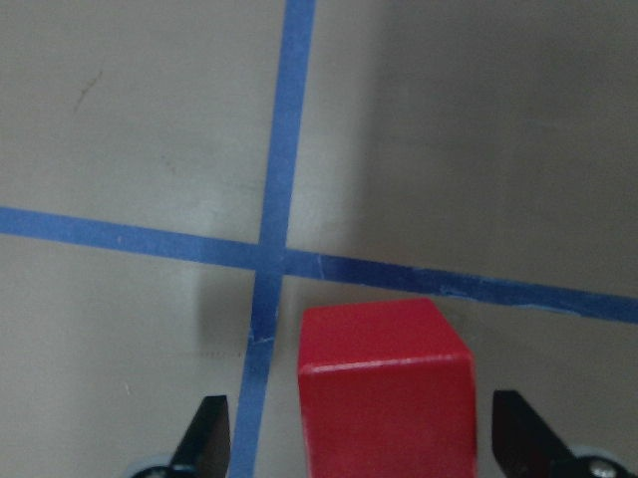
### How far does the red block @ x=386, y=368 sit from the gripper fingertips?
About 3.8 centimetres straight-line.

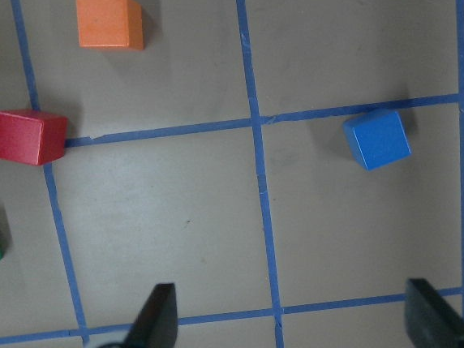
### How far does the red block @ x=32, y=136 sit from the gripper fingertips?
About 33.6 centimetres straight-line.

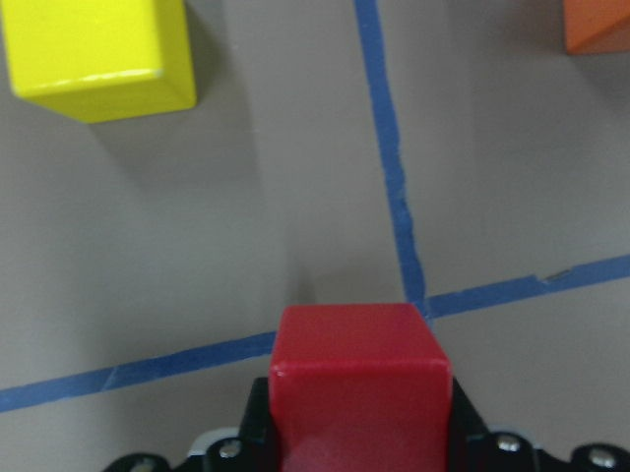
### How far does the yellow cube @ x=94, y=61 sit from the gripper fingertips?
About 14.2 centimetres straight-line.

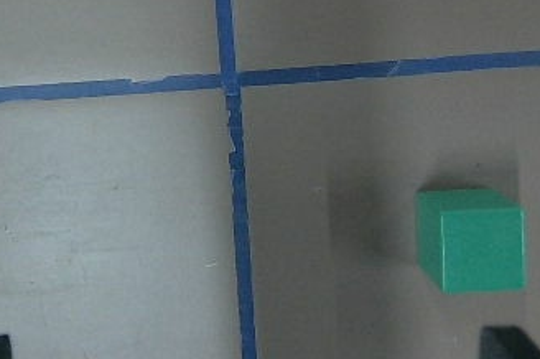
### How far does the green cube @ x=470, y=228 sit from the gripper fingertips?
About 31.9 centimetres straight-line.

